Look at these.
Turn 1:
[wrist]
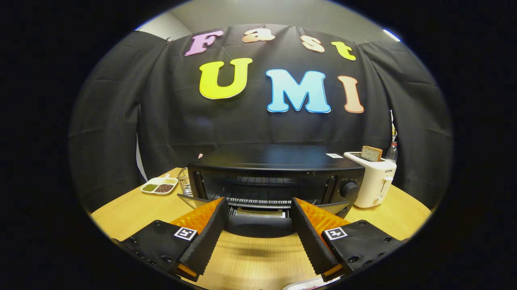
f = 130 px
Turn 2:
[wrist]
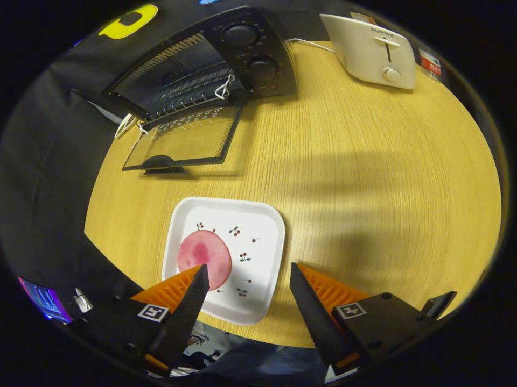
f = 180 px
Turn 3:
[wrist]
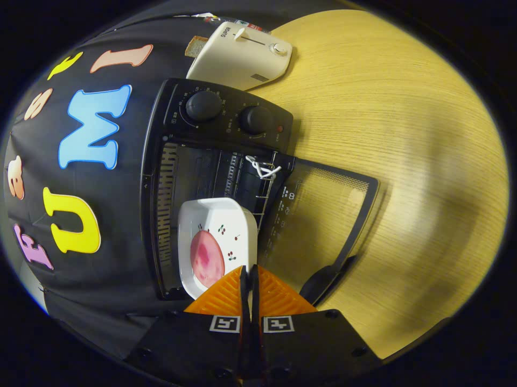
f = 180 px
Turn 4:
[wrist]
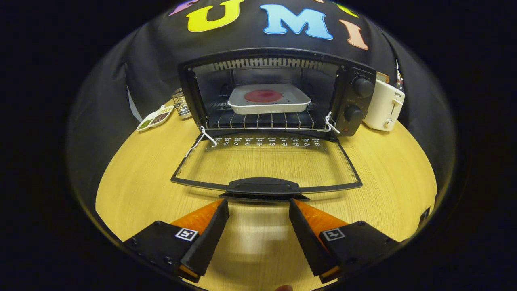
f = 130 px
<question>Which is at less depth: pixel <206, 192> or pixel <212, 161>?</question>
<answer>Pixel <206, 192></answer>
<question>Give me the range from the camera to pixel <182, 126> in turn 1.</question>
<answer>24.8 in</answer>
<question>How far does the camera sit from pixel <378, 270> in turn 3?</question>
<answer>5.2 in</answer>
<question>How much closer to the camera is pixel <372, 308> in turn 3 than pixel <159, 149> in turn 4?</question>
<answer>5.3 in</answer>
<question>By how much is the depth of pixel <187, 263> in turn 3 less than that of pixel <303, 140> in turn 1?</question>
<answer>17.8 in</answer>
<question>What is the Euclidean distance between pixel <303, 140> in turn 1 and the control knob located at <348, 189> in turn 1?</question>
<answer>19.9 in</answer>
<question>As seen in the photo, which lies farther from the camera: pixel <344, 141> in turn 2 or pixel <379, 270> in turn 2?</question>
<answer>Pixel <344, 141> in turn 2</answer>
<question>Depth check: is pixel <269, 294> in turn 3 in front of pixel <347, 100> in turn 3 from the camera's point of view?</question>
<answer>Yep</answer>
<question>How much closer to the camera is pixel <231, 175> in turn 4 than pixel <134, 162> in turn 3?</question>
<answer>11.7 in</answer>
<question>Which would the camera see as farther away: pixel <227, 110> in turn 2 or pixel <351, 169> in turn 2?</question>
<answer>Pixel <227, 110> in turn 2</answer>
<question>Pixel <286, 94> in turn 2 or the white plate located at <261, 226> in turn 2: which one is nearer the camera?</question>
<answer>The white plate located at <261, 226> in turn 2</answer>
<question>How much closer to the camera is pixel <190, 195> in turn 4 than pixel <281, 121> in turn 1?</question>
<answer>18.5 in</answer>
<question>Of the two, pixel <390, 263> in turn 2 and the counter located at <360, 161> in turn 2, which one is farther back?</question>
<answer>The counter located at <360, 161> in turn 2</answer>
